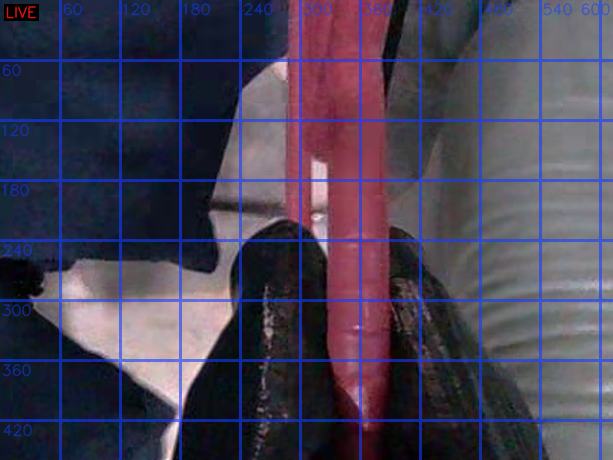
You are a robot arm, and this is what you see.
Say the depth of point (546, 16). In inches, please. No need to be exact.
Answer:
19 in
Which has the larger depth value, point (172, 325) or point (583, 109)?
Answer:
point (172, 325)
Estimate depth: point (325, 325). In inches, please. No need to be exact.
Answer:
3 in
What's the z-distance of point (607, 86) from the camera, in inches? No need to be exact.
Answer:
17 in
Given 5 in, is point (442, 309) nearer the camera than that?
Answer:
yep
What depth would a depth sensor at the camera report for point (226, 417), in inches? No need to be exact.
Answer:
2 in
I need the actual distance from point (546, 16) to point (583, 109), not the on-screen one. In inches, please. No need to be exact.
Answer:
4 in
